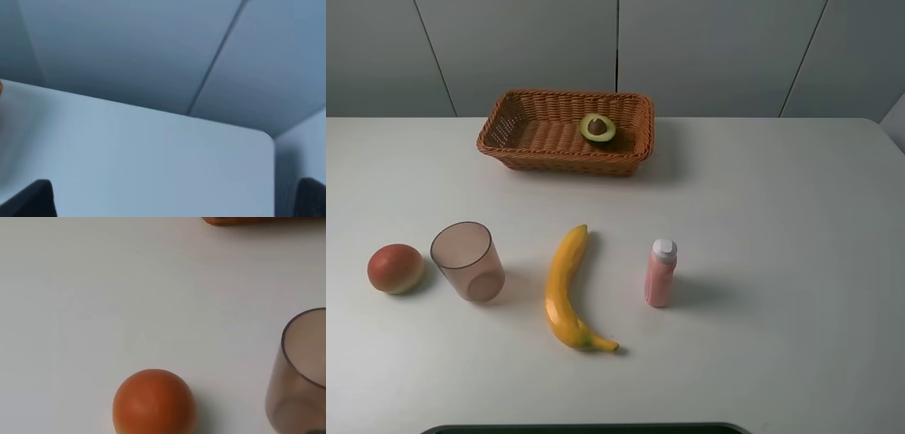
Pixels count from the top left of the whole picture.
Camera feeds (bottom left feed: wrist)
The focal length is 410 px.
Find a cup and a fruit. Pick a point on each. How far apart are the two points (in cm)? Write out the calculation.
Cup: at (321, 375), depth: about 35.4 cm
Fruit: at (153, 411), depth: about 32.3 cm
Offset across the image: about 14.8 cm
Depth offset = 35.4 - 32.3 = 3.1 cm
Distance = sqrt(offset across the image^2 + depth offset^2) = sqrt(14.8^2 + 3.1^2) = 15.1 cm
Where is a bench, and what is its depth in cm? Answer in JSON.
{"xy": [6, 295], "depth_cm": 49.1}
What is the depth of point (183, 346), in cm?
42.9
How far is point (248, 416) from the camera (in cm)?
37.9
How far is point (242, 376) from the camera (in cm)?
40.5
